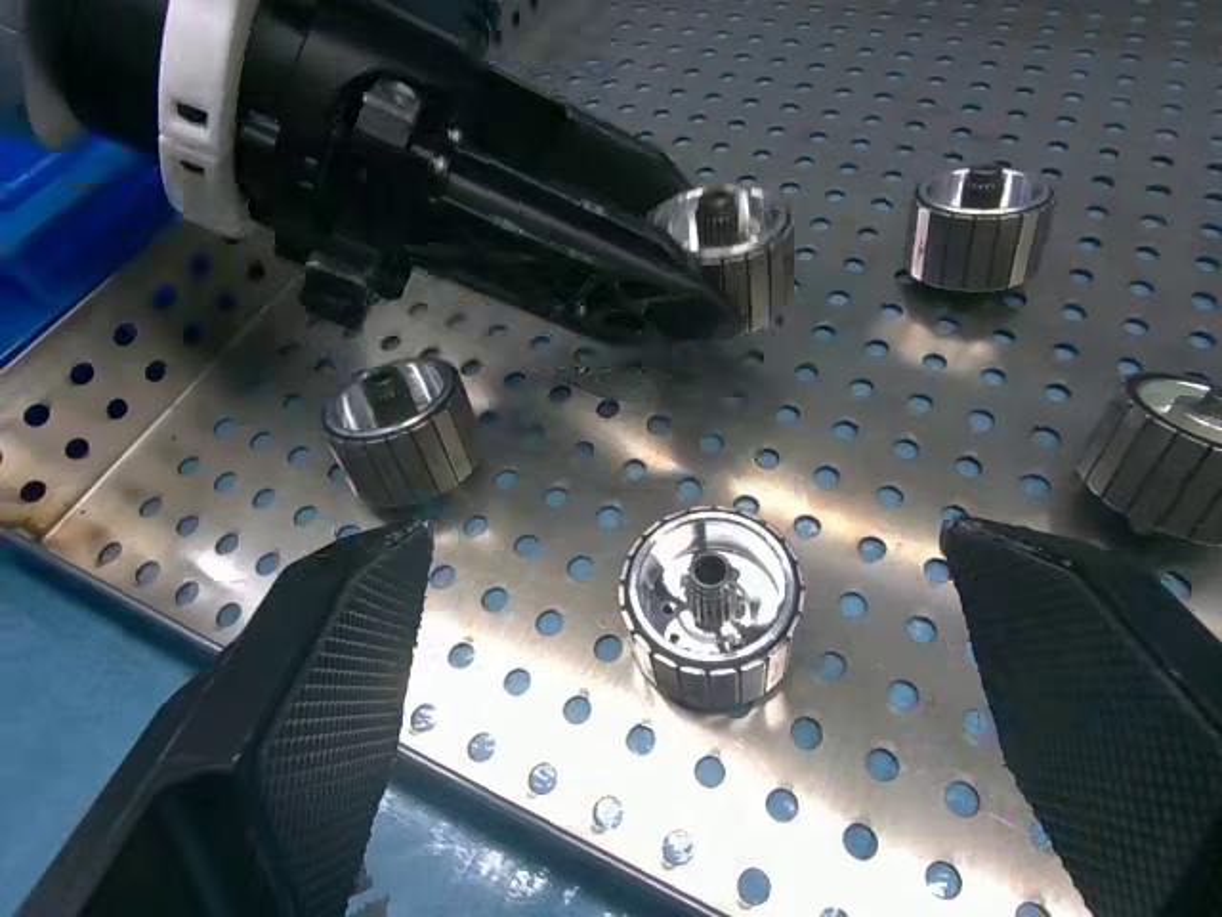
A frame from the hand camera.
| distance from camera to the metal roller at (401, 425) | 18.1cm |
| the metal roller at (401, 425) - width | 3.5cm |
